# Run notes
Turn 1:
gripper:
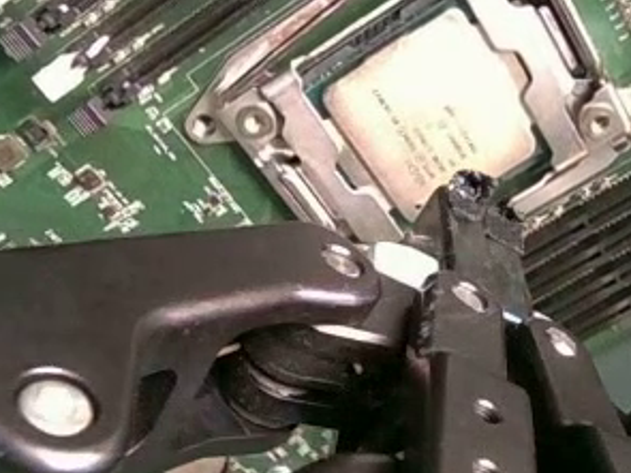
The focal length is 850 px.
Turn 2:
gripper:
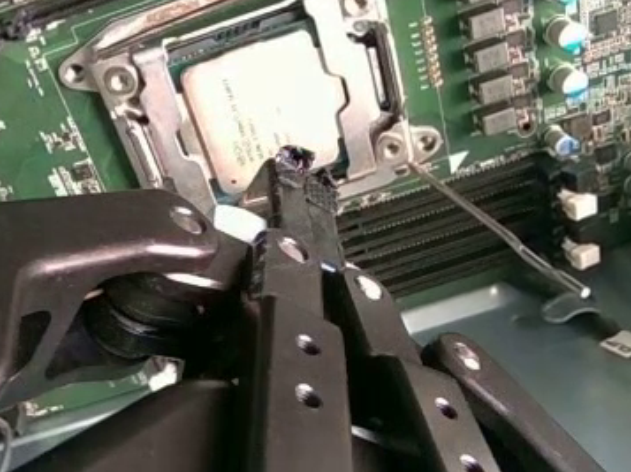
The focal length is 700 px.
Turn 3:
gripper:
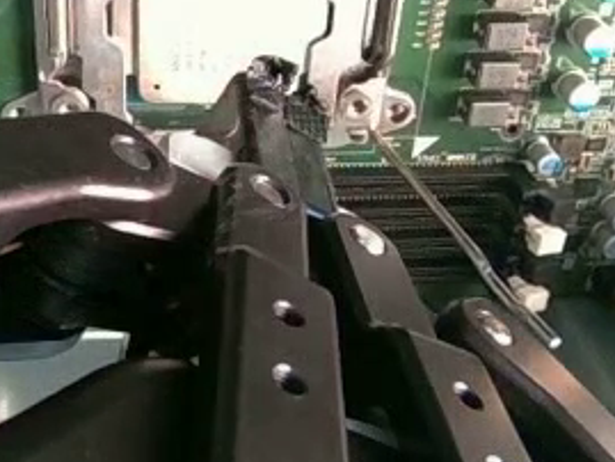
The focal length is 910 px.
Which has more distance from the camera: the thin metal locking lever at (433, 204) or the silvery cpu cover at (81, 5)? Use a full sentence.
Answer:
Depth comparison of the silvery cpu cover at (81, 5) and the thin metal locking lever at (433, 204): the farther is the thin metal locking lever.
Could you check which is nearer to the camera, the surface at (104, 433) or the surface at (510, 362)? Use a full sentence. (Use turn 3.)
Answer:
Comparing the surface at (104, 433) with the surface at (510, 362), the nearer to the camera is the surface at (104, 433).
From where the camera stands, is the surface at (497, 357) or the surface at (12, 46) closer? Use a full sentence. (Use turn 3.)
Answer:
Comparing how far the surface at (497, 357) and the surface at (12, 46) are from the camera, the nearer is the surface at (497, 357).
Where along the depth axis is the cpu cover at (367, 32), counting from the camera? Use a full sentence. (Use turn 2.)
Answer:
By my estimate, the cpu cover at (367, 32) is 0.203 m from the camera.
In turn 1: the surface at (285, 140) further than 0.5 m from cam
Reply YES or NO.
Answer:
NO
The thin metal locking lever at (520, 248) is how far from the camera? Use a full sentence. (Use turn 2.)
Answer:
Relative to the camera, the thin metal locking lever at (520, 248) sits at a depth of 0.246 m.
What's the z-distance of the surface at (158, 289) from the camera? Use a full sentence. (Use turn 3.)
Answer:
Seen from the camera, the surface at (158, 289) lies at a depth of 0.111 m.
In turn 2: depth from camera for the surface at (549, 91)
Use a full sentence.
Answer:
The photo places the surface at (549, 91) at a depth of 0.225 m.
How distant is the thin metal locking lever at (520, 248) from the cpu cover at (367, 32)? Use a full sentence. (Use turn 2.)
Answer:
Measured in 3D, the distance from the cpu cover at (367, 32) to the thin metal locking lever at (520, 248) is 0.093 m.
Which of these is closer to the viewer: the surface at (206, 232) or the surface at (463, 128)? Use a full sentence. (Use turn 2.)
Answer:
Between the surface at (206, 232) and the surface at (463, 128), the one closer to the camera is the surface at (206, 232).
